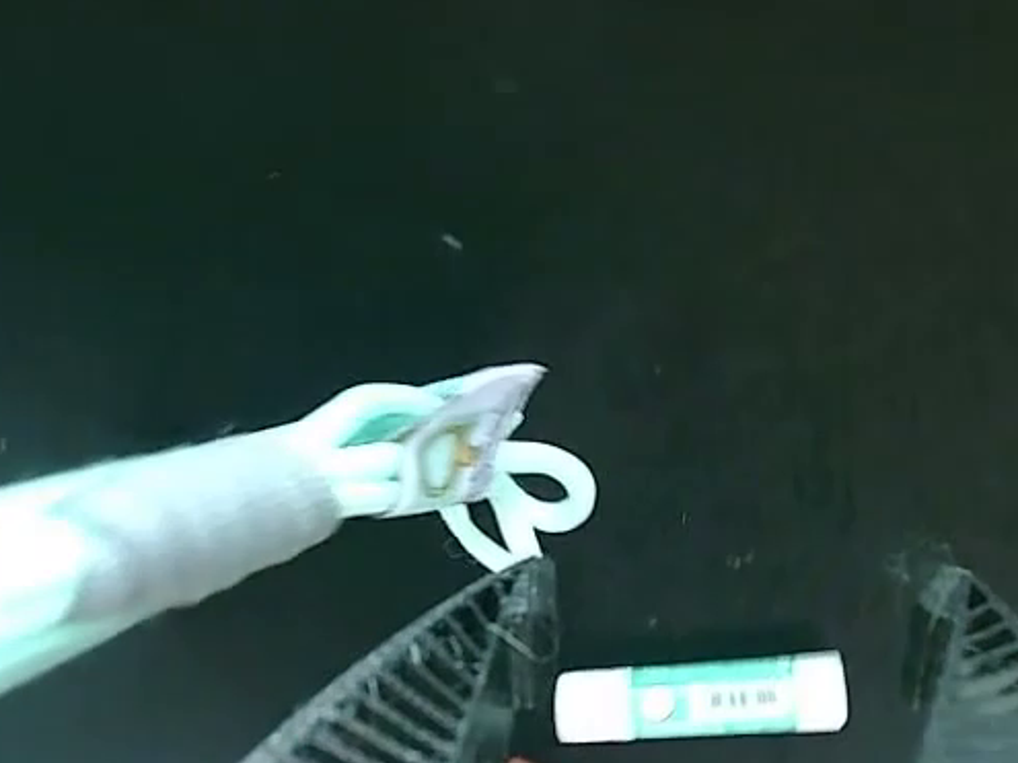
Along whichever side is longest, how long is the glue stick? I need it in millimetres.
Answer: 86 millimeters.
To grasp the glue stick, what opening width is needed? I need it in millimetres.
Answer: 21 millimeters.
